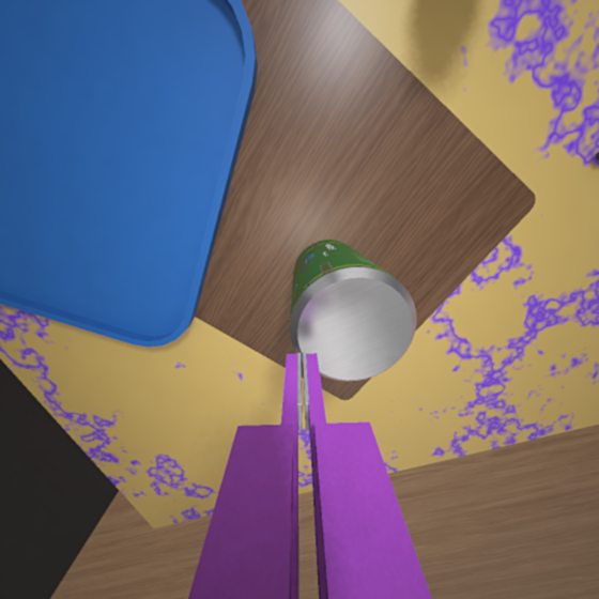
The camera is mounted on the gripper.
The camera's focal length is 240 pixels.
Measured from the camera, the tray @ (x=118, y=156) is 20.0 centimetres away.
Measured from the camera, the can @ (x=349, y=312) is 12.0 centimetres away.
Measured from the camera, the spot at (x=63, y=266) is 23.1 centimetres away.
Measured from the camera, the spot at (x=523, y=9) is 17.3 centimetres away.
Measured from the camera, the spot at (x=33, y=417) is 39.0 centimetres away.
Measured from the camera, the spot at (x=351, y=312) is 12.0 centimetres away.
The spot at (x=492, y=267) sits 23.8 centimetres from the camera.
